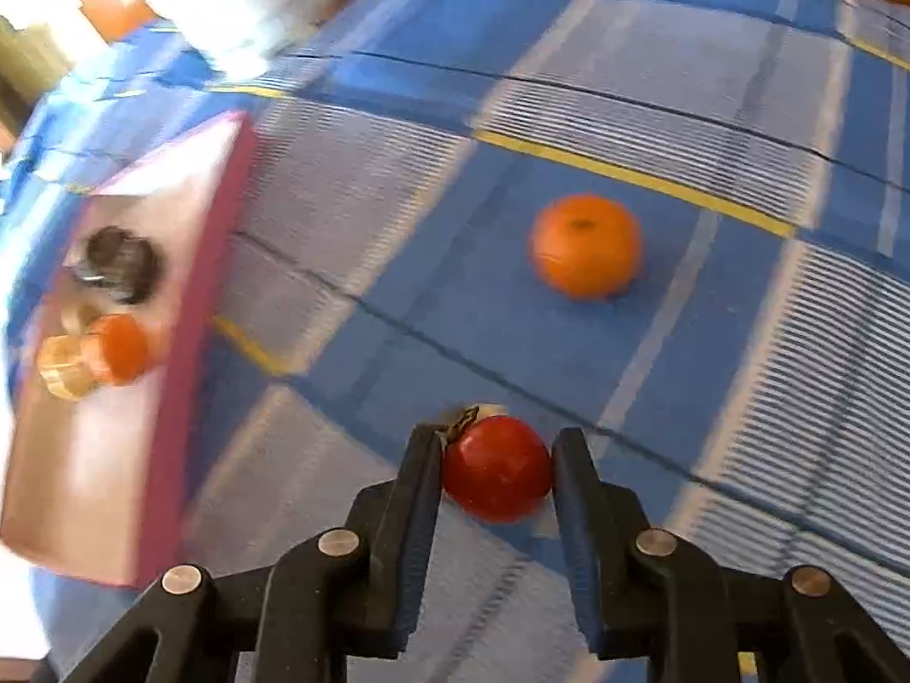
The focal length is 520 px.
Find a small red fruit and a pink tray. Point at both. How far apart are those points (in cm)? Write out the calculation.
Small red fruit: at (499, 475), depth ≈ 10.6 cm
Pink tray: at (93, 494), depth ≈ 22.4 cm
Difference in the image plane ≈ 24.9 cm
Depth difference = 22.4 − 10.6 = 11.8 cm
Distance = √(difference in the image plane² + depth difference²) = √(24.9² + 11.8²) = 27.6 cm
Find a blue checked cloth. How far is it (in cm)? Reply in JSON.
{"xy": [895, 348], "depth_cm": 15.7}
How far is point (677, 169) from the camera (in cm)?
22.3
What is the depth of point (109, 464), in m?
0.229
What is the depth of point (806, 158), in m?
0.205
